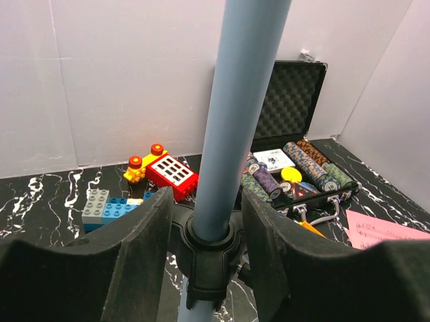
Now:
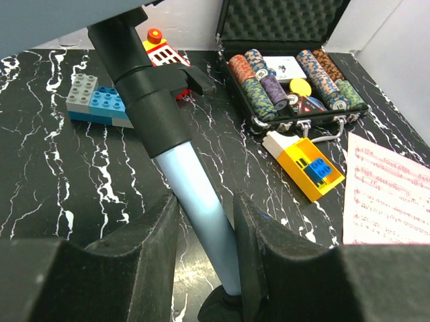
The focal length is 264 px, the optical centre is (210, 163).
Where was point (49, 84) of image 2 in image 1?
[67, 200]
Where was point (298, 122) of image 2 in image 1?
[294, 207]
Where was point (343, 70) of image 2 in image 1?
[327, 154]
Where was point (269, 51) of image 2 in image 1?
[258, 147]
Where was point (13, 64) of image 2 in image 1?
[37, 187]
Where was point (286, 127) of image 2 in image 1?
[284, 214]
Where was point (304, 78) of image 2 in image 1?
[293, 166]
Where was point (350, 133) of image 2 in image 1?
[347, 210]
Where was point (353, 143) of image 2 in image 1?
[353, 220]
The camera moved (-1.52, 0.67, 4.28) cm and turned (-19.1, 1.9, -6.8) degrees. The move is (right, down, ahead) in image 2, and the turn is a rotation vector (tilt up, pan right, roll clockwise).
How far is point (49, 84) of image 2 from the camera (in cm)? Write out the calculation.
Match in image 1: (67, 200)
Lens distortion: small
Corrected for the turn = (67, 200) rotated by (19.1, -1.9, 6.8) degrees = (54, 92)
Shift in y = 92 − 84 = 8 px, too small to triangulate
Estimated depth ≈ 44.1 cm
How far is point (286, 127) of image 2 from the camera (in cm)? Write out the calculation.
Match in image 1: (284, 214)
Lens distortion: small
Corrected for the turn = (284, 214) rotated by (19.1, -1.9, 6.8) degrees = (272, 133)
Shift in x = 272 − 286 = -14 px
Pixels from centre = 272 − 210 = 62 px
Depth = (focal length × move right − pixels from centre × move ahead) ÷ shift = (264 × (-1.52) − 62 × 4.28) ÷ (-14) = (-401.28 − 265.36) ÷ (-14) = -666.64 ÷ (-14) = 47.6 cm
